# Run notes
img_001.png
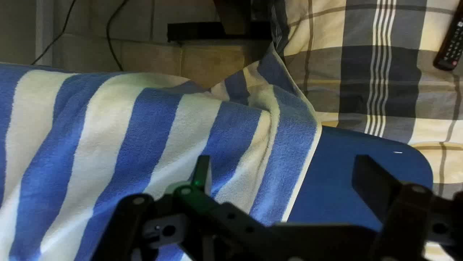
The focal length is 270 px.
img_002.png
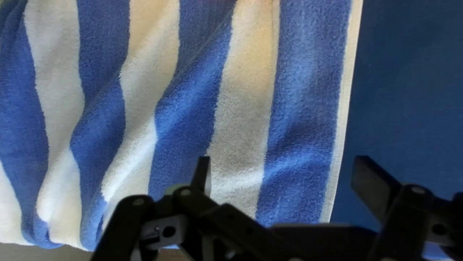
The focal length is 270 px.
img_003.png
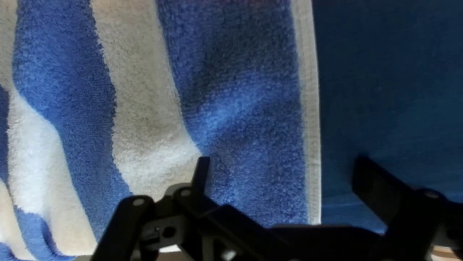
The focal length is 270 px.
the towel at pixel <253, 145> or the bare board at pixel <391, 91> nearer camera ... the bare board
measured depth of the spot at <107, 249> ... 3.2 inches
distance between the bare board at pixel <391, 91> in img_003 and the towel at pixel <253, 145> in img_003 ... 3.1 inches
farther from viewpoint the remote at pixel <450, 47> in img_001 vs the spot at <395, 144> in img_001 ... the remote at pixel <450, 47> in img_001
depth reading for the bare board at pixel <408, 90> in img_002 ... 9.3 inches
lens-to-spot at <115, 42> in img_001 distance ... 52.0 inches
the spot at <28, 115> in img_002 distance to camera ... 14.1 inches
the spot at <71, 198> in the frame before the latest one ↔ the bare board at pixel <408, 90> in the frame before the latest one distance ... 16.7 inches
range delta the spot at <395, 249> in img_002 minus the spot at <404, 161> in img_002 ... -6.8 inches
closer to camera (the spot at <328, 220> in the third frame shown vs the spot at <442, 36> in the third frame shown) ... the spot at <442, 36> in the third frame shown
